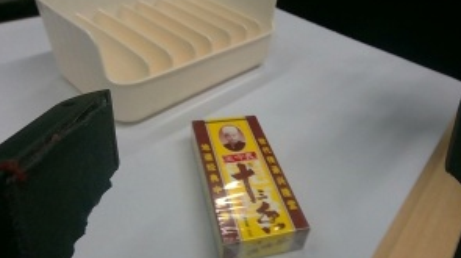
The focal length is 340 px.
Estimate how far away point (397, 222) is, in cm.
26.0
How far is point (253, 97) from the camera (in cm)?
37.5
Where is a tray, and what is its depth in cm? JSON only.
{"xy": [177, 80], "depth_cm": 31.5}
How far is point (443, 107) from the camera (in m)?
0.416
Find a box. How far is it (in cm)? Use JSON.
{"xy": [247, 186], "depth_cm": 24.1}
